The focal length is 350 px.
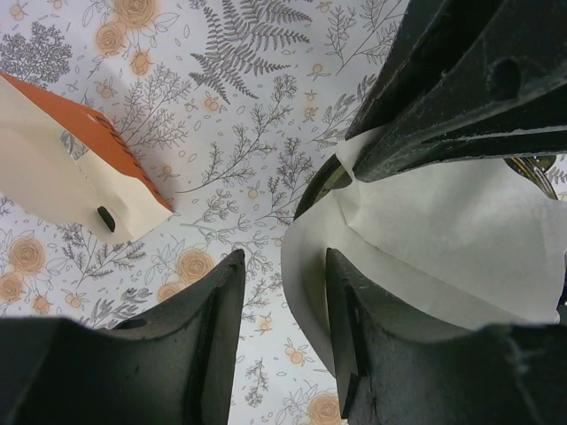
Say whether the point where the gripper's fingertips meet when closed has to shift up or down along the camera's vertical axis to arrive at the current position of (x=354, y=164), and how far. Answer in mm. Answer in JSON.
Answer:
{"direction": "up", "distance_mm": 39}

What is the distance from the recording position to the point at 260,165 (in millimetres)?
341

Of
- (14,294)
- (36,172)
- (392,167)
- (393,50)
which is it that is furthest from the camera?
(14,294)

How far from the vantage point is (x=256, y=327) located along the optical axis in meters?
0.356

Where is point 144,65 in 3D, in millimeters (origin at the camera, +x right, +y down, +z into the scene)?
(-142, -145, 339)

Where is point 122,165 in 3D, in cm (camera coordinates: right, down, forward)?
(-13.4, -3.9, 27.8)

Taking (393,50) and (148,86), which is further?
(148,86)

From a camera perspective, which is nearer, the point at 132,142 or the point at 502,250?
the point at 502,250

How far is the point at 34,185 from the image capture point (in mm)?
272

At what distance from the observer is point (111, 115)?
346 mm

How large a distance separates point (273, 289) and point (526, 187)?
0.260 metres

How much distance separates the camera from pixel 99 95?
344mm

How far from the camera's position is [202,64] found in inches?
13.23

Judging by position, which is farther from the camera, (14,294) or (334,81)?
(14,294)

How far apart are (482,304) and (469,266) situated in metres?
0.016

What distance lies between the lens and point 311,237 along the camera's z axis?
0.141 m

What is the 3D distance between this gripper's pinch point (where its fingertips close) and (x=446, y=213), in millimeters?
74

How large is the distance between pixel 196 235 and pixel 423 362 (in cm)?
32.3

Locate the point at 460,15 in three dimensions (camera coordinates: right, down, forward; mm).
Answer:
(43, -50, 87)

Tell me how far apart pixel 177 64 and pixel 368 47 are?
0.185 m

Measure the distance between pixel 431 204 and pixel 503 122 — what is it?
67 mm

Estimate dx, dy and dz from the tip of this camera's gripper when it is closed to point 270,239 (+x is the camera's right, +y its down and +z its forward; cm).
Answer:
(-1.6, 0.6, 19.8)

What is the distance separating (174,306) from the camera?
8.6 centimetres

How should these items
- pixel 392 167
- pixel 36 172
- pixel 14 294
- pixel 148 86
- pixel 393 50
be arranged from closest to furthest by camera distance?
1. pixel 393 50
2. pixel 392 167
3. pixel 36 172
4. pixel 148 86
5. pixel 14 294

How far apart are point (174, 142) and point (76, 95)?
112 mm

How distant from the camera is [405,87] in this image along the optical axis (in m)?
0.114

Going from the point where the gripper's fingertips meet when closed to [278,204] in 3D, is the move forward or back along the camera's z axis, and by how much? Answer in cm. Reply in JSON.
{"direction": "forward", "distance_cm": 19.4}
